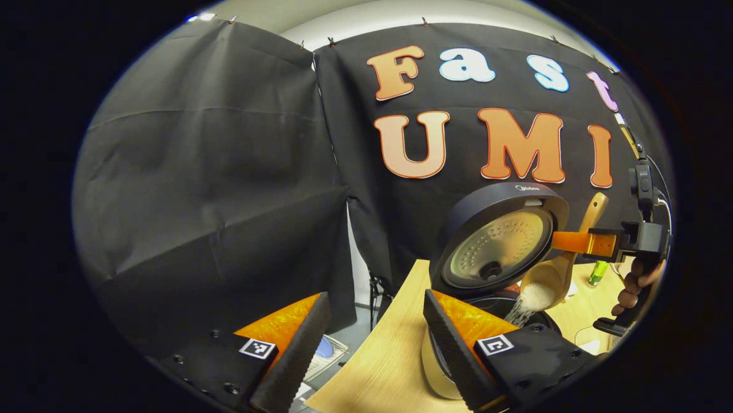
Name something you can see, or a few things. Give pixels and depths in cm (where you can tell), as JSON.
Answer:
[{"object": "dark rice cooker", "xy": [500, 239], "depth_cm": 24.9}, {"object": "wooden spoon", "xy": [552, 276]}]

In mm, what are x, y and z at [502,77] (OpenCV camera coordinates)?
(538, -587, 502)

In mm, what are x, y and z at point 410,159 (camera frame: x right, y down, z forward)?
(184, -225, 814)

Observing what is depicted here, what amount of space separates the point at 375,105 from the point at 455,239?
84.2 cm

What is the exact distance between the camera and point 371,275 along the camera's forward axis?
3.702ft

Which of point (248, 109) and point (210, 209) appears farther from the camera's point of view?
point (248, 109)

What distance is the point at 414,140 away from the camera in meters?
0.78

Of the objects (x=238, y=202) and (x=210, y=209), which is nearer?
(x=210, y=209)

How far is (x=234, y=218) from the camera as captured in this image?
0.48 metres

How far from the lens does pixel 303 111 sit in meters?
0.79

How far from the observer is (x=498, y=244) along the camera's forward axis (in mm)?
257

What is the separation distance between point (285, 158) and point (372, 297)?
104.8cm

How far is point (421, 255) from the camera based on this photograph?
92.5 cm

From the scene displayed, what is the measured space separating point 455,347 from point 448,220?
0.641 ft

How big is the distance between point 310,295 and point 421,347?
549mm

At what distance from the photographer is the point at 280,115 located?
0.67m

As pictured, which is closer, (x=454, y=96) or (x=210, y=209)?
(x=210, y=209)

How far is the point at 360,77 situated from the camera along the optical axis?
2.684 feet
